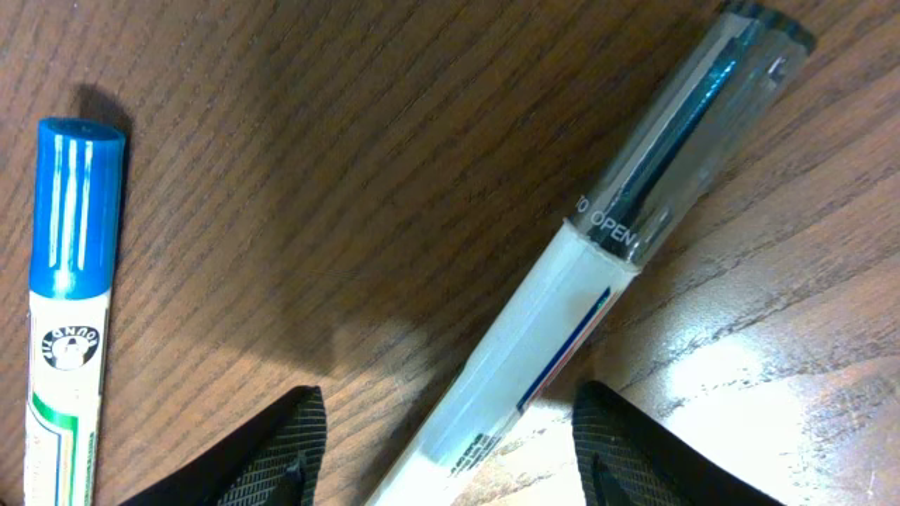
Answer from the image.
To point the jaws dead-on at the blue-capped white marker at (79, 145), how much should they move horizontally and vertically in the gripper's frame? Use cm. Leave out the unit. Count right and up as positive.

(-7.3, 5.3)

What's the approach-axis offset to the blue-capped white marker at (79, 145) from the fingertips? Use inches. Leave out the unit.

0.7

